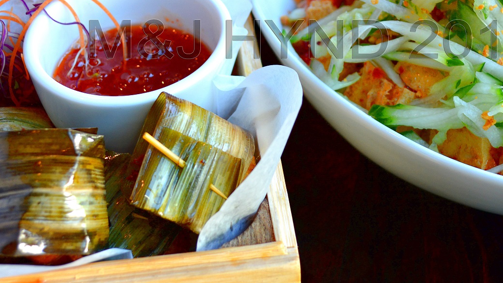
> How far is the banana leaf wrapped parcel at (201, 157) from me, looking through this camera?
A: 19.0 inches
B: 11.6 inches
B
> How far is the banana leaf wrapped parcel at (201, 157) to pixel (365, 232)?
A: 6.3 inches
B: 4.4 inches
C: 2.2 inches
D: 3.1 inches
D
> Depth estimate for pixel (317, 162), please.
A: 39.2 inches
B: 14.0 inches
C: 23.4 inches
B
